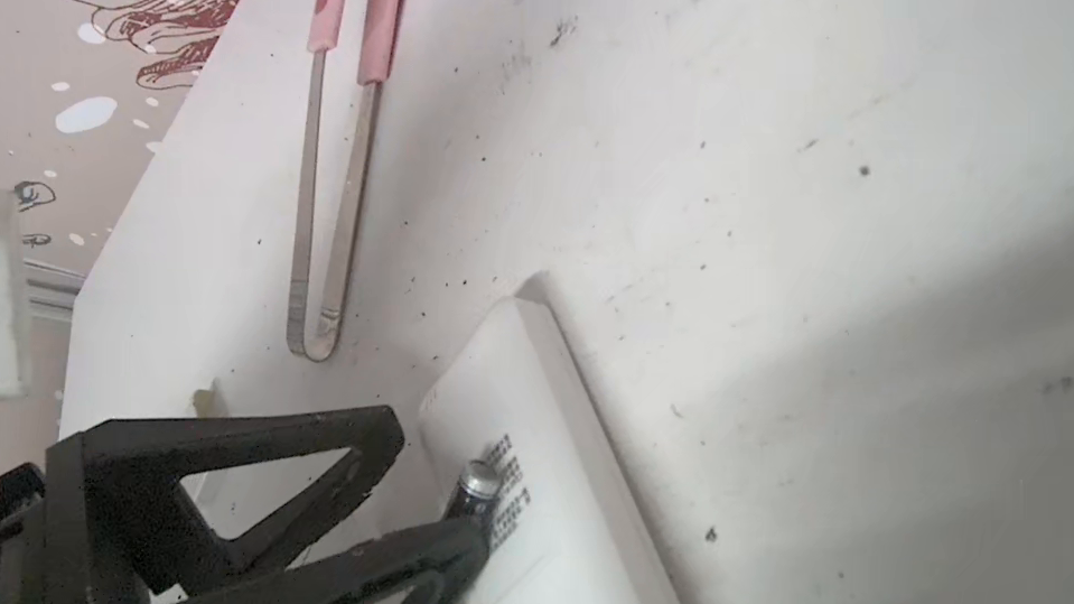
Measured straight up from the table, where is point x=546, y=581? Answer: 1.7 cm.
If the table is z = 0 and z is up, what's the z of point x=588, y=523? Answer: 1.6 cm.
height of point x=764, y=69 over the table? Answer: 0.0 cm.
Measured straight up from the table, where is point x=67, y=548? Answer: 10.0 cm.
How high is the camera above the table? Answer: 13.4 cm.
